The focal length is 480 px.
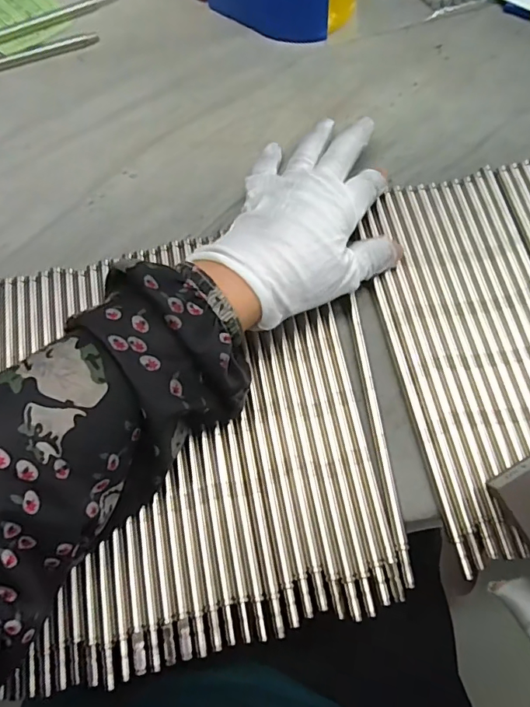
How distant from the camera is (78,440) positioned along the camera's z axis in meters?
0.208

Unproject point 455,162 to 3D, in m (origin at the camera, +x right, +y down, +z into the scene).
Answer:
(0.135, -0.135, 0.333)

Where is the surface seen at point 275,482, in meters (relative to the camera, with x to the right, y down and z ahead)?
(0.007, 0.072, 0.271)

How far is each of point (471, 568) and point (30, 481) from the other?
21.3cm

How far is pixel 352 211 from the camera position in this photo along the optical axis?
279mm

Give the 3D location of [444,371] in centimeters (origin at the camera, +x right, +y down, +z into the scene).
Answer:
(10.7, 1.1, 28.0)

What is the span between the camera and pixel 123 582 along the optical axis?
0.265 m

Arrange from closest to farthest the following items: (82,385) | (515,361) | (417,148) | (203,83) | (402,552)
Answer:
1. (82,385)
2. (402,552)
3. (515,361)
4. (417,148)
5. (203,83)

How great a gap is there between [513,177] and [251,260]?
206 millimetres

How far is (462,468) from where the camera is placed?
0.259 meters

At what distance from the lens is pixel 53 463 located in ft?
0.662

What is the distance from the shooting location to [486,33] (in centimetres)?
37.0

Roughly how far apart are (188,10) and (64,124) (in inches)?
5.65

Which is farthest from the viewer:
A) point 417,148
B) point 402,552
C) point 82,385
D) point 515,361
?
point 417,148

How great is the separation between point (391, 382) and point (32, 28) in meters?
0.415

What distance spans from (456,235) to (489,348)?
8.2 cm

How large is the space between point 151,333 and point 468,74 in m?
0.320

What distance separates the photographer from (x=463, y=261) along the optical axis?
304 mm

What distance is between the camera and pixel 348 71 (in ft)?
1.225

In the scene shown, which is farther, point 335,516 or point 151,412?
point 335,516

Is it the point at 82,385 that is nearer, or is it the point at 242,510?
the point at 82,385

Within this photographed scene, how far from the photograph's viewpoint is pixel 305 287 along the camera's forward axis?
0.257 m
